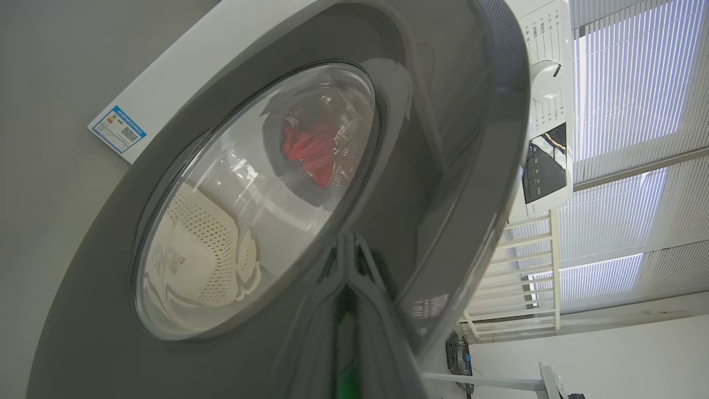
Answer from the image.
Prompt: Quick one: how much further out is point (609, 226) than point (541, 134)?
Response: 101.4 cm.

Prompt: Straight-line distance, point (532, 337) to point (536, 207)?
Response: 207.5 cm.

Prompt: Has point (189, 72) got more than 100 cm of space between it and the camera? Answer yes or no.
Response: No.

Prompt: Find the distance between point (532, 337) and the camera.
Response: 200.8 cm.

Prompt: What depth would a depth sensor at the camera report for point (595, 195)?
Response: 133.5 cm.

Prompt: What distance is point (556, 35) from the camera at?
Response: 33.2 cm.

Prompt: depth of point (536, 207)
Response: 54.0 cm.

